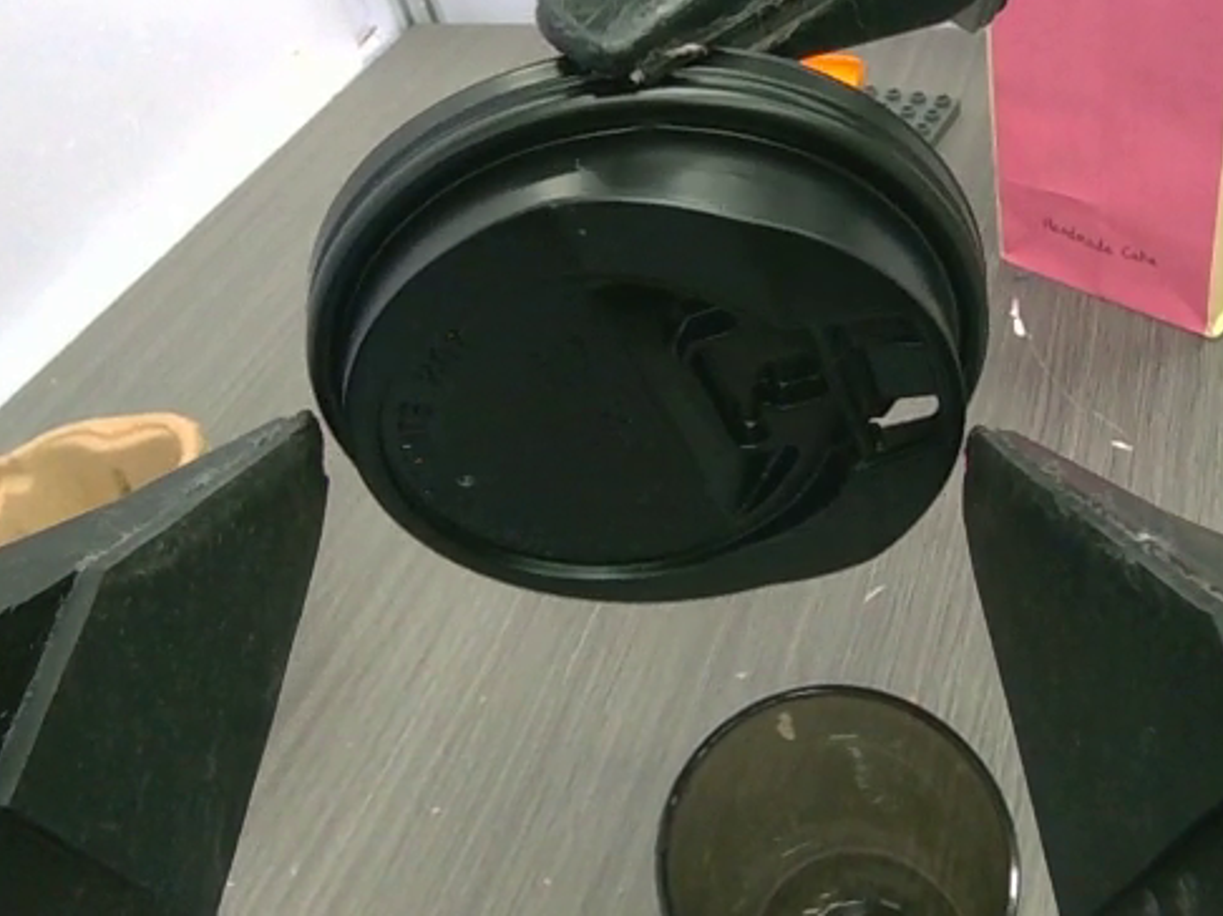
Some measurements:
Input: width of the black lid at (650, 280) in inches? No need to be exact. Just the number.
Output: 3
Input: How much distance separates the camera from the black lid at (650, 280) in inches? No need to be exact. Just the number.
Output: 5
